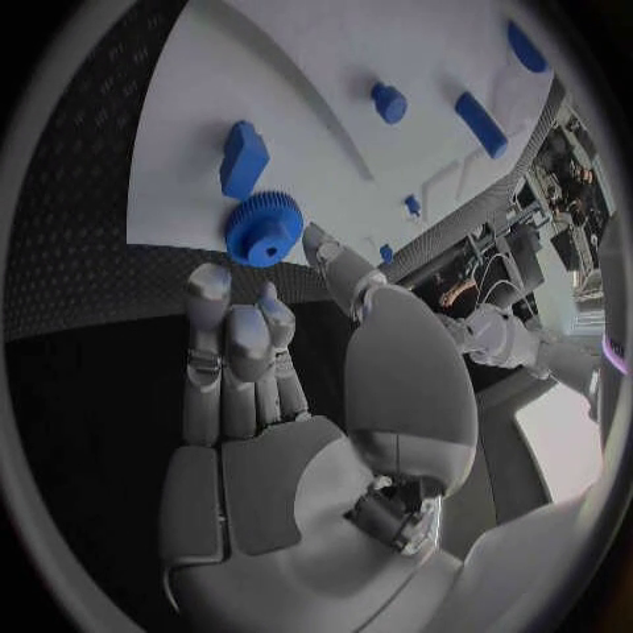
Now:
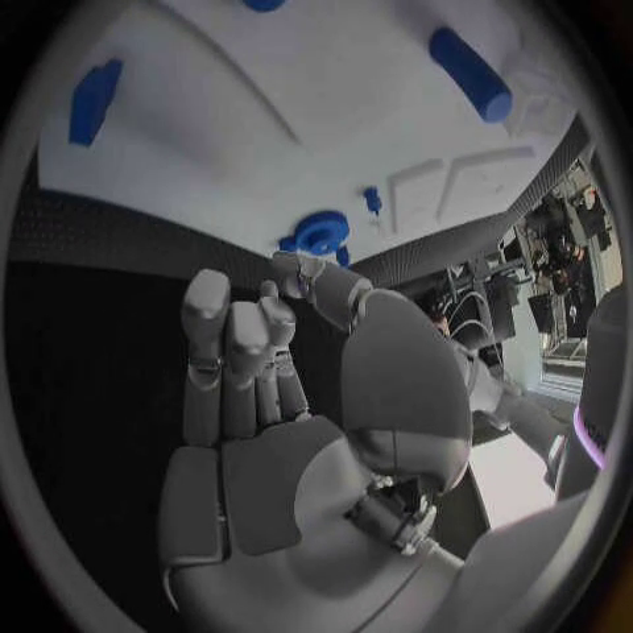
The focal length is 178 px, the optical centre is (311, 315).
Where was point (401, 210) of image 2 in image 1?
[431, 204]
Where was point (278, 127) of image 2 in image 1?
[358, 172]
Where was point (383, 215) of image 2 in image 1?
[419, 213]
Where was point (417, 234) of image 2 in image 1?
[442, 216]
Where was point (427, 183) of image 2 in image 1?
[450, 180]
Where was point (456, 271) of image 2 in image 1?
[477, 232]
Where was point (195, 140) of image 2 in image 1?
[300, 189]
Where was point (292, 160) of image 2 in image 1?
[361, 192]
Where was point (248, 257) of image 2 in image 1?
[312, 273]
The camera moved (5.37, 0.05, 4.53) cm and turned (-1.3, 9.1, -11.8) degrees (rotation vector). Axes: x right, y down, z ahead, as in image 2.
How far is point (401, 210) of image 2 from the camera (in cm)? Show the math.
Match in image 1: (431, 204)
Lens distortion: too large to triangulate
Estimated depth ≈ 17.0 cm
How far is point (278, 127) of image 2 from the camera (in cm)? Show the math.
Match in image 1: (358, 172)
Lens distortion: too large to triangulate
Estimated depth ≈ 7.9 cm
